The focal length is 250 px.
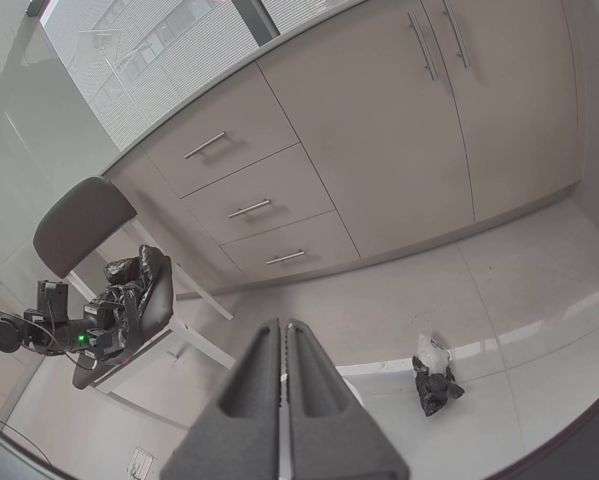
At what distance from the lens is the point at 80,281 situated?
70.3 centimetres

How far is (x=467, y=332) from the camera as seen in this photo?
59.5 cm

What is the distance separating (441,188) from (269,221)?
20.20 inches

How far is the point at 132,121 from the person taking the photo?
1.069 m

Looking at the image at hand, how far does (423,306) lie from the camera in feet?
2.359

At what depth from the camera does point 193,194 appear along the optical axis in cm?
72.5

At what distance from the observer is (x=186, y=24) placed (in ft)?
2.334

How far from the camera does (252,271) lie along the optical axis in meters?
0.957

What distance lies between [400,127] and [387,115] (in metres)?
0.043

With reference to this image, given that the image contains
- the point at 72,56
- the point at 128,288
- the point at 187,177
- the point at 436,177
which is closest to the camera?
the point at 128,288

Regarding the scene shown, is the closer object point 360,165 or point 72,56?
point 360,165

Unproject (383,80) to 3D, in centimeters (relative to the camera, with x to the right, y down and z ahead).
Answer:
(18.8, -33.2, 44.6)

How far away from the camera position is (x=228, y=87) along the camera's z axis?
48.7 cm

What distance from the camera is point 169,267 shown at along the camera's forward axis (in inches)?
28.62

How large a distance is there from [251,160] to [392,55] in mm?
427

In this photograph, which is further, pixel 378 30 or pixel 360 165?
pixel 360 165

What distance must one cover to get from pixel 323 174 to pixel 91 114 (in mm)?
1546

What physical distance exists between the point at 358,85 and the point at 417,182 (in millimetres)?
302

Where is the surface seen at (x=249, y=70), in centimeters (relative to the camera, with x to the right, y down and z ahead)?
(-10.8, -37.3, 45.7)

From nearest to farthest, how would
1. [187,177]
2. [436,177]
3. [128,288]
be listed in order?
[128,288] < [436,177] < [187,177]

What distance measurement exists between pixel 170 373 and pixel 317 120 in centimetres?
115.1

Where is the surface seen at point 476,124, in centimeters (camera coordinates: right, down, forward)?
(43.5, -25.6, 47.7)

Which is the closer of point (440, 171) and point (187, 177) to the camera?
point (440, 171)
